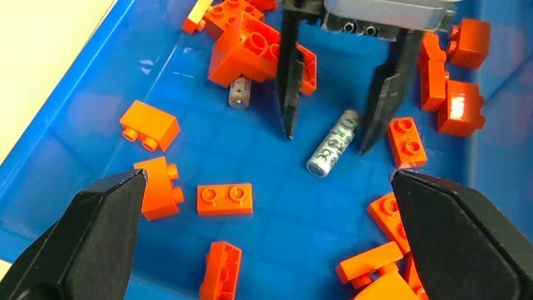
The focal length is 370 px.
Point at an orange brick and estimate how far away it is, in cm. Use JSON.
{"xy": [409, 152], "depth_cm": 20.1}
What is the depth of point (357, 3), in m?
0.13
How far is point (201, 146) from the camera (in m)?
0.22
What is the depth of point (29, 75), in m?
0.26
